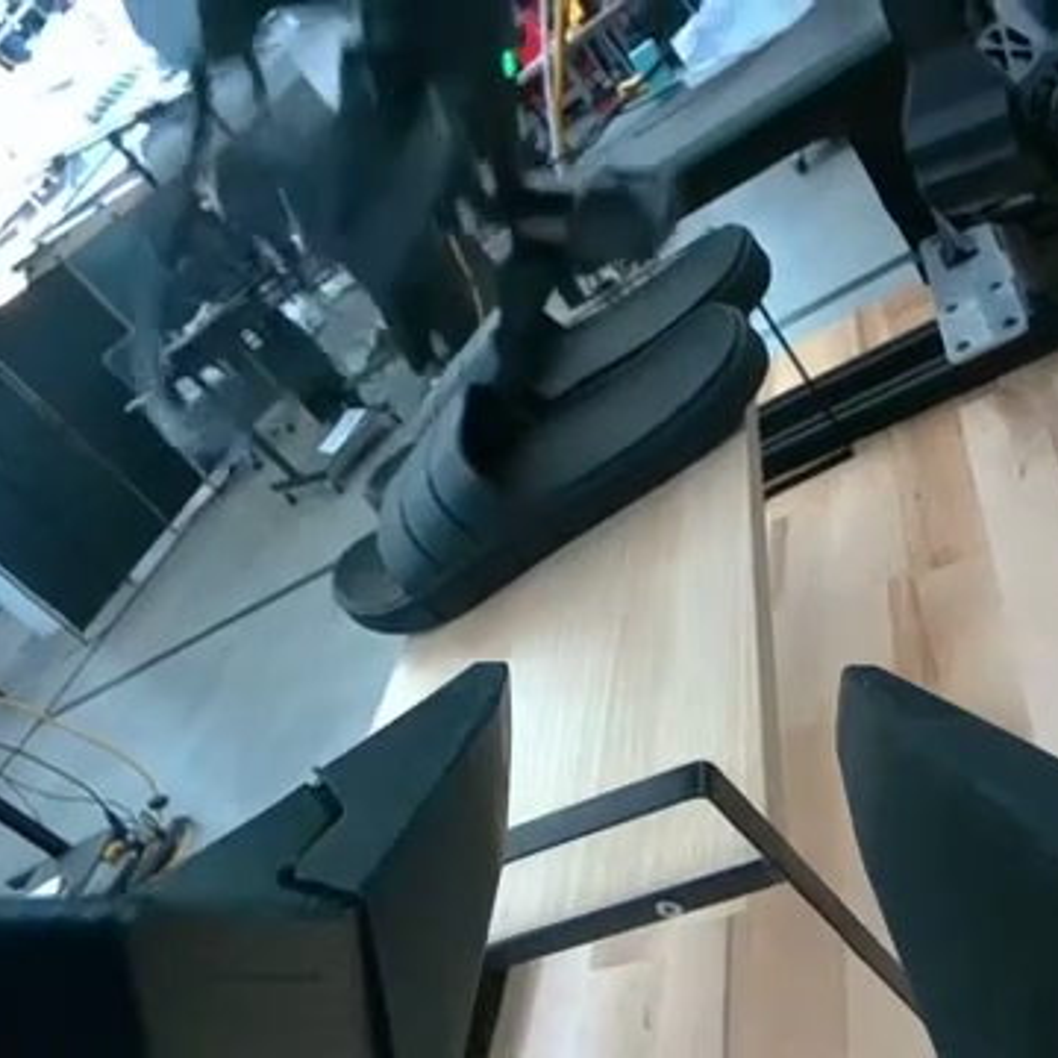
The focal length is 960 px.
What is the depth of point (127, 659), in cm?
447.4
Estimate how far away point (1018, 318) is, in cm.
57.6
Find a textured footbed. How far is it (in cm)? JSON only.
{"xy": [480, 518], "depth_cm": 42.6}
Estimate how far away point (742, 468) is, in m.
0.39
